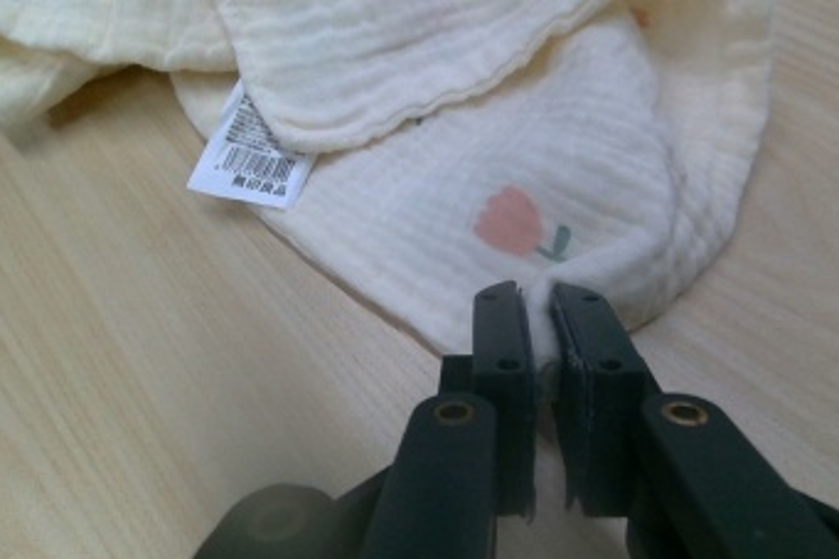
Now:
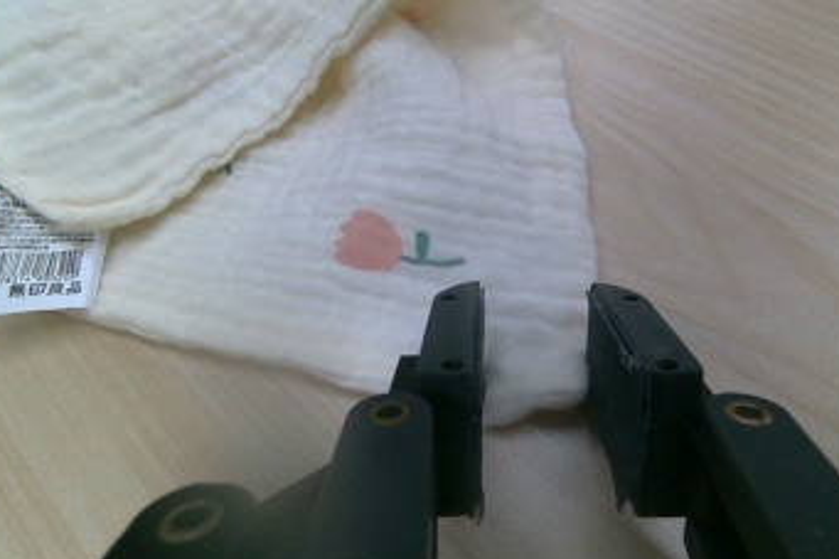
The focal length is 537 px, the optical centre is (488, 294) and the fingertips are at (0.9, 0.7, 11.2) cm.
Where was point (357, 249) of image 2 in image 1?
[496, 227]
